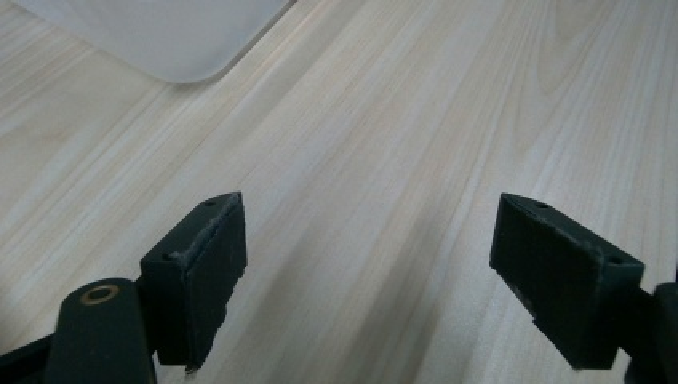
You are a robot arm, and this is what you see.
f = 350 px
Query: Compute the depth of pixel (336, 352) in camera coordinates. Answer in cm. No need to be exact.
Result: 12 cm, roughly.
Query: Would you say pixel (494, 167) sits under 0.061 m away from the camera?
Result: no
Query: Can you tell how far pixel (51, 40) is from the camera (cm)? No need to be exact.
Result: I'd say 16 cm.
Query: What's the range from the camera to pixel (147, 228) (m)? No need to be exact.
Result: Pixel (147, 228) sits about 0.13 m away.
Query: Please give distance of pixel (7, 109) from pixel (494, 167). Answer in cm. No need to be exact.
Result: My estimate is 21 cm.
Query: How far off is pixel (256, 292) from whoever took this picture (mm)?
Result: Its depth is about 124 mm.
